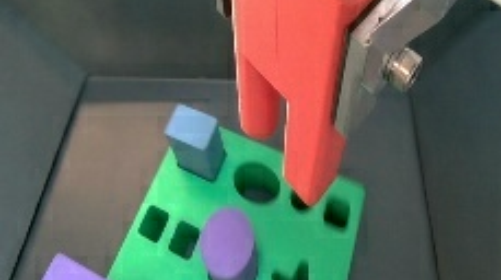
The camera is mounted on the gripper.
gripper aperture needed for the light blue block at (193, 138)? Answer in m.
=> 0.068 m
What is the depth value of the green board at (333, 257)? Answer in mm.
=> 348 mm
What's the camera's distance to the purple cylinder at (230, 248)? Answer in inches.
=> 12.0 in
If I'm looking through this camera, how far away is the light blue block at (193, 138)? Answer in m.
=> 0.358 m
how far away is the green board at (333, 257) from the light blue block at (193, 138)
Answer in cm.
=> 17.1 cm
